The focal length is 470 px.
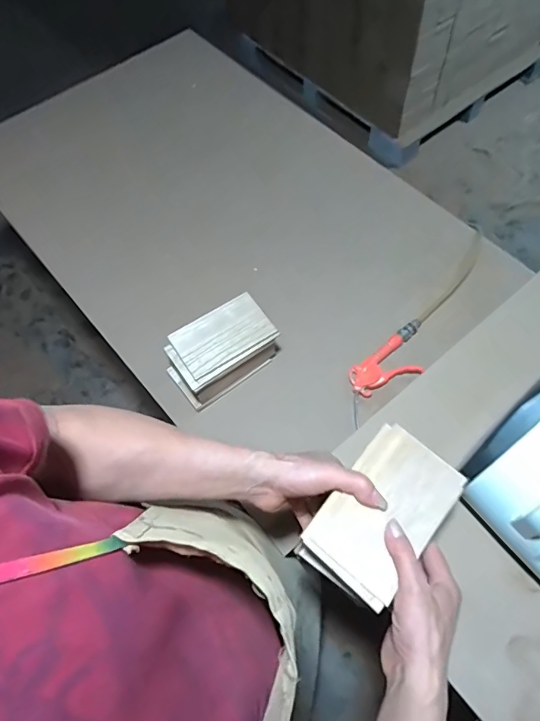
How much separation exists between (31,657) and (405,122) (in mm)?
2253

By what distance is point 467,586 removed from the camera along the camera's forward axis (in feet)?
1.910

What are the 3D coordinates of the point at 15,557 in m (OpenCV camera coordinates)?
(-0.117, 0.091, 0.219)

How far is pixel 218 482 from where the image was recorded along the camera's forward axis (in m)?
0.487

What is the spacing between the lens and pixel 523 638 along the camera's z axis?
0.540 metres

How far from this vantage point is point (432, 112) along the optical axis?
2105 mm

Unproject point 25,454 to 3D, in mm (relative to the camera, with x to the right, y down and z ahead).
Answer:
(-160, 62, 312)

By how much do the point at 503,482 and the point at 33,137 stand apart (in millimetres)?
1369

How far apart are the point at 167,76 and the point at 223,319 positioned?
2.923 feet

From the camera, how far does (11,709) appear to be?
166 millimetres

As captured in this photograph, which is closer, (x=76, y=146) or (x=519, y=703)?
(x=519, y=703)

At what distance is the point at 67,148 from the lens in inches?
52.01

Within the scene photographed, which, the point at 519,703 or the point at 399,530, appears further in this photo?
the point at 519,703

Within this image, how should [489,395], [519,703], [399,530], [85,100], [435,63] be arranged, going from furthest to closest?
[435,63]
[85,100]
[489,395]
[519,703]
[399,530]

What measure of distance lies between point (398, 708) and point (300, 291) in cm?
114.2

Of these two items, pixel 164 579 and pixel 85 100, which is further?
pixel 85 100

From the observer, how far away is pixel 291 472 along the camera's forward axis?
0.495m

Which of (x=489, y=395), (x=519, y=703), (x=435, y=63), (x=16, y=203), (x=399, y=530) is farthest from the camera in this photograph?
(x=435, y=63)

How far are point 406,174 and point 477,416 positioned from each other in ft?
6.007

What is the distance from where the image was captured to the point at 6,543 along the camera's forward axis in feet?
0.723

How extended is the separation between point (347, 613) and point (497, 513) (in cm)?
93.6

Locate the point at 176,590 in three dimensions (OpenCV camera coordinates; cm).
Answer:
(-6.4, 15.8, 32.4)

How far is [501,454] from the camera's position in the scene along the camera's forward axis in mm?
530
